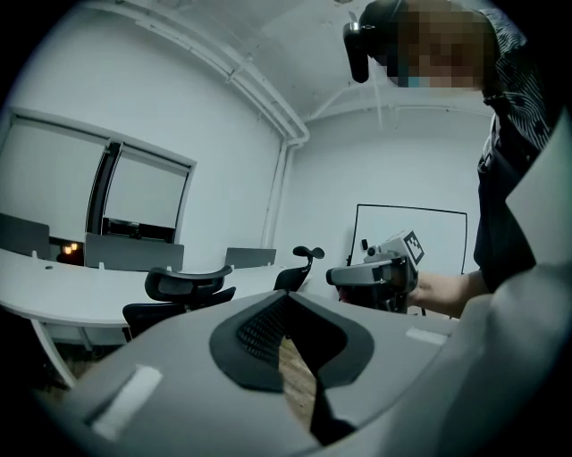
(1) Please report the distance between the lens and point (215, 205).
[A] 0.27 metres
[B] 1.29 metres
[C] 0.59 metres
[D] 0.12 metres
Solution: B
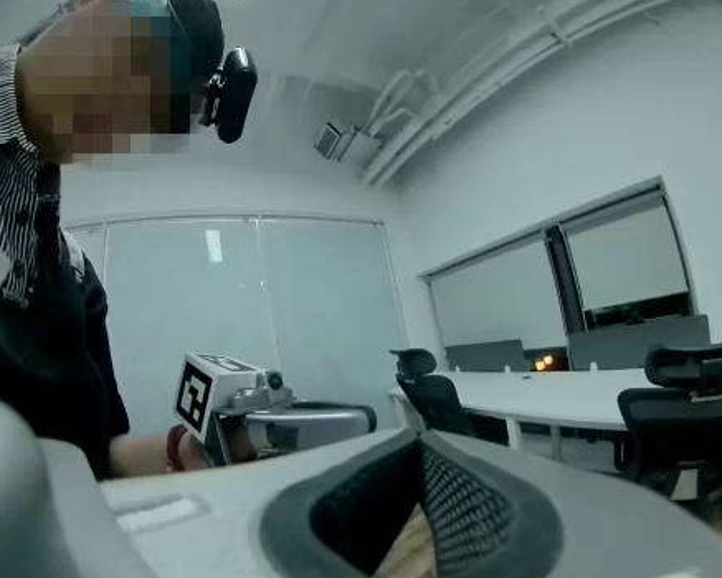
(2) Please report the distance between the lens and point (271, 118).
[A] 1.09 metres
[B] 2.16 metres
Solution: B
